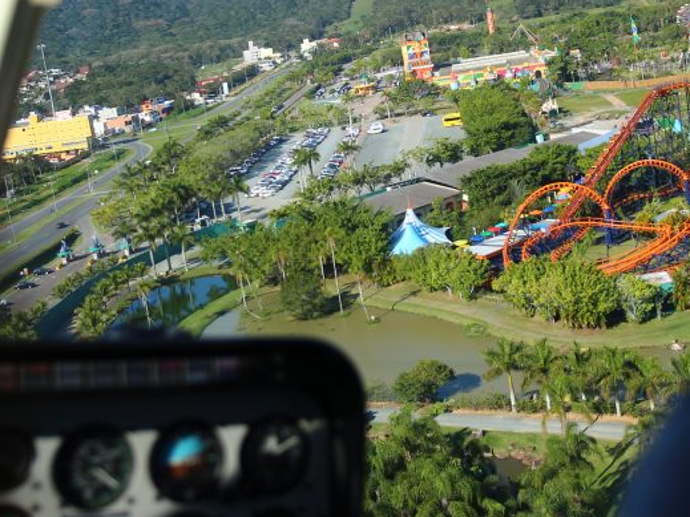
1. How far away from the viewer does the round dial at <93, 467> sit?
103.7cm
2. 4cm: is the round dial at <93, 467> wider than that?
Yes
